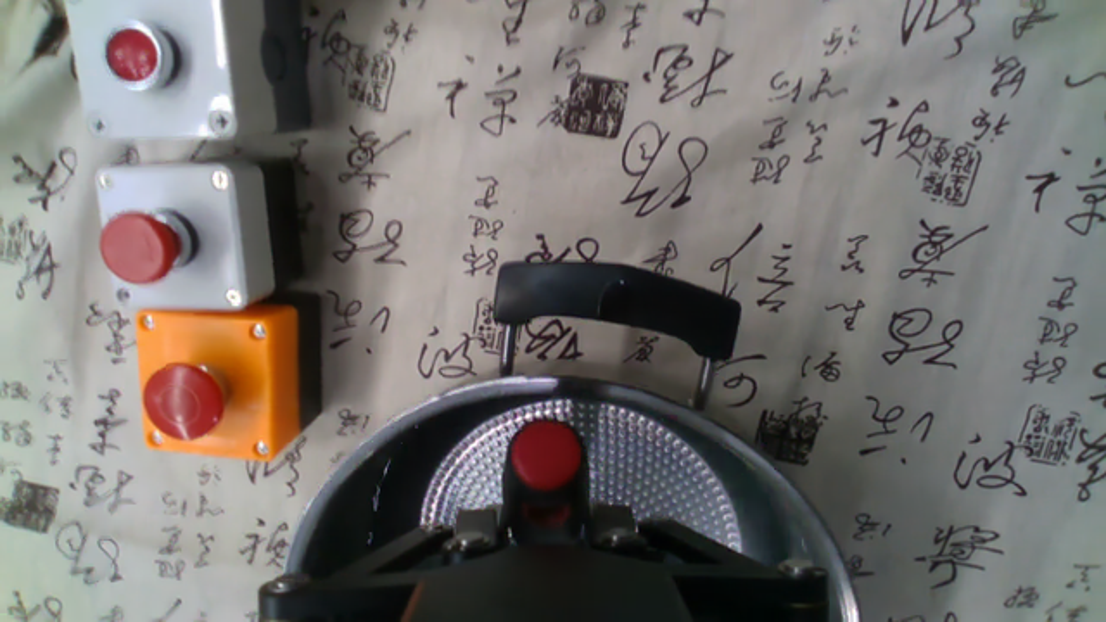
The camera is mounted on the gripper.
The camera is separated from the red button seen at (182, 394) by 38 centimeters.
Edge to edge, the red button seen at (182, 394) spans 4 centimeters.
